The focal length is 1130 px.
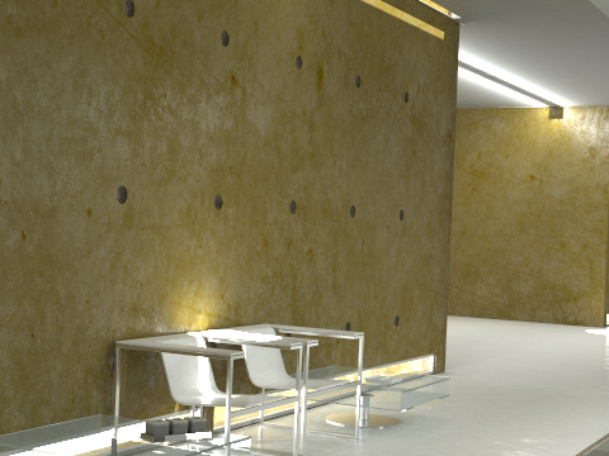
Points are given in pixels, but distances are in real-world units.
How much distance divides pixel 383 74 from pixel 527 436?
3.21m

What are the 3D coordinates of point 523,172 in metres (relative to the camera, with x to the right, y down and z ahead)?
(3.36, -0.85, 17.44)

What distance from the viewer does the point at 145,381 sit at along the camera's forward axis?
625 centimetres

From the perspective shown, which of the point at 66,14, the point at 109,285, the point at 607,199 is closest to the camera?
the point at 66,14

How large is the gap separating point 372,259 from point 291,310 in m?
1.43

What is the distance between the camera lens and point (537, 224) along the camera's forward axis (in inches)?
682

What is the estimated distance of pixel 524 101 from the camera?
16.8 metres

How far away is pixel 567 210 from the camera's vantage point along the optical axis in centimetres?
1712

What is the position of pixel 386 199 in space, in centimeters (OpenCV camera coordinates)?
(67, -23, 925)

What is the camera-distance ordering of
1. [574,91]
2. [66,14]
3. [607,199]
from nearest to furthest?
[66,14] → [574,91] → [607,199]

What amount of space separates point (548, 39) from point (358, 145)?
3.62m

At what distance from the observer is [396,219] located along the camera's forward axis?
31.1 ft

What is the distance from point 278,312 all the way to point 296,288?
0.97 ft

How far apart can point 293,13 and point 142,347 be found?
288 centimetres

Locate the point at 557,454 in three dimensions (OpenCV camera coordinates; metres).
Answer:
(1.54, 1.38, 6.89)

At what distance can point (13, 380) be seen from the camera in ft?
17.3

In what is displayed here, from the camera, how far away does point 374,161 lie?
901 centimetres

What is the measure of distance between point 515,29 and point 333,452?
572 centimetres

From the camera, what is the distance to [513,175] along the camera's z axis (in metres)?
17.5

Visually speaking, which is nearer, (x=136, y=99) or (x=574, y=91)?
(x=136, y=99)

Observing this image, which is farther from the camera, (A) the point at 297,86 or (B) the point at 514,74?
(B) the point at 514,74

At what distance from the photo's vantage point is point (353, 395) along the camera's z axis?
767 cm

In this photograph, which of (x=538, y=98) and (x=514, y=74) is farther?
(x=538, y=98)
